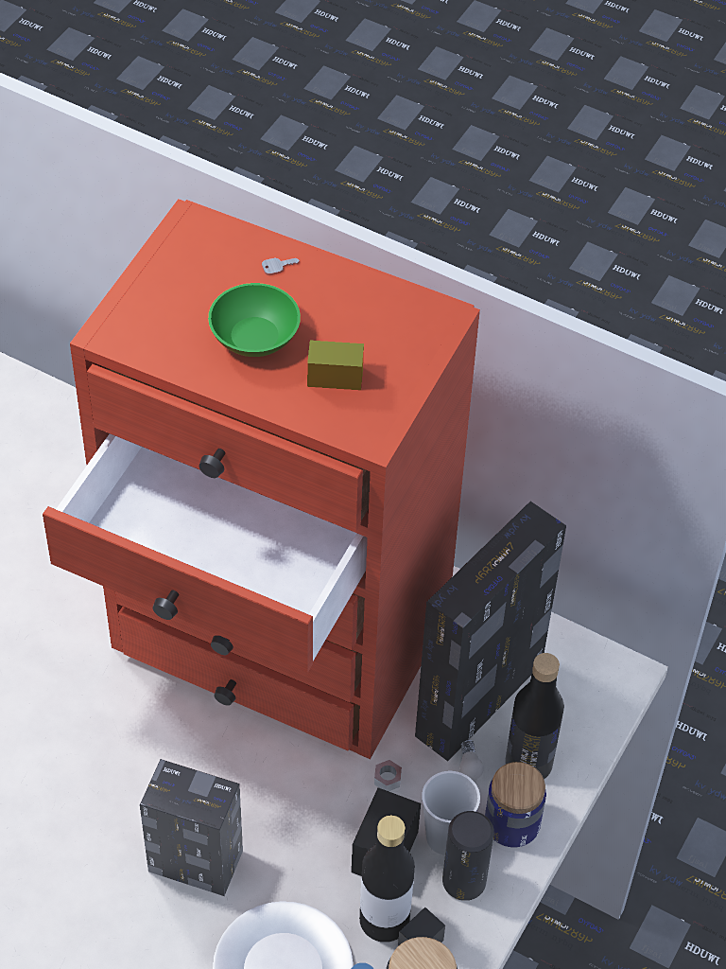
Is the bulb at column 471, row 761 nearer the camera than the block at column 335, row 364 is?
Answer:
No.
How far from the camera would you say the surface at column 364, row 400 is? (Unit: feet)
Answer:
7.1
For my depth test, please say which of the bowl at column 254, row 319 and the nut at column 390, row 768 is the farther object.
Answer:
nut
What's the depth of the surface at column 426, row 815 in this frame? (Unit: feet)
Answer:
8.0
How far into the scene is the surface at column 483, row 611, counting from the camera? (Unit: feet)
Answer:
7.7
